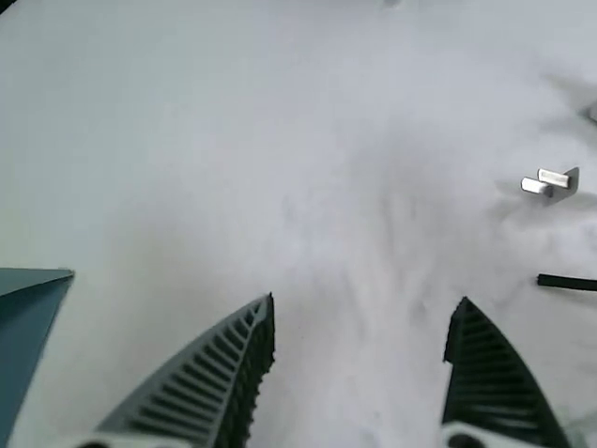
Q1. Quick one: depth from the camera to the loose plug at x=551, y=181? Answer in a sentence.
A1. In this image, the depth of the loose plug at x=551, y=181 is roughly 186 mm.

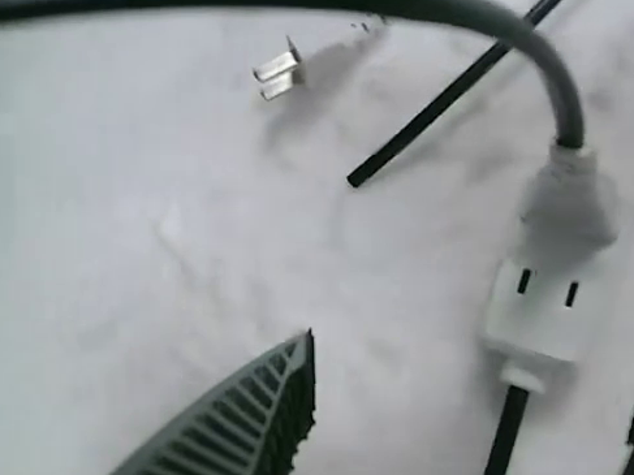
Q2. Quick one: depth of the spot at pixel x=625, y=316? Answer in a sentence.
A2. In this image, the depth of the spot at pixel x=625, y=316 is roughly 148 mm.

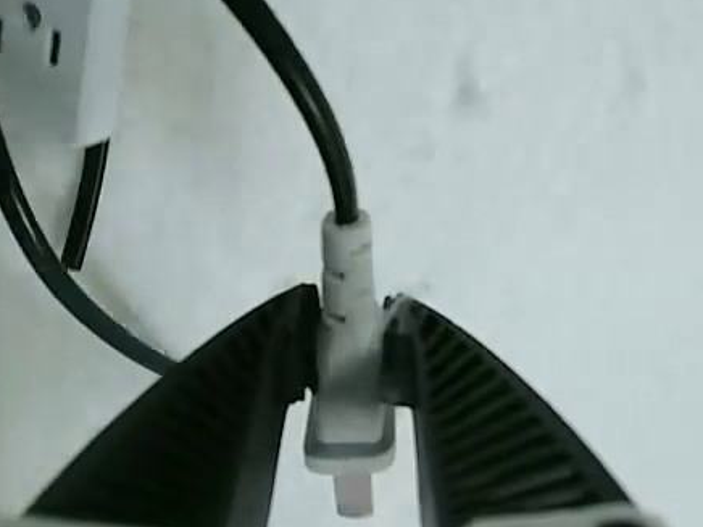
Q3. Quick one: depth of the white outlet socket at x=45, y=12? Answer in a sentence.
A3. In this image, the depth of the white outlet socket at x=45, y=12 is roughly 146 mm.

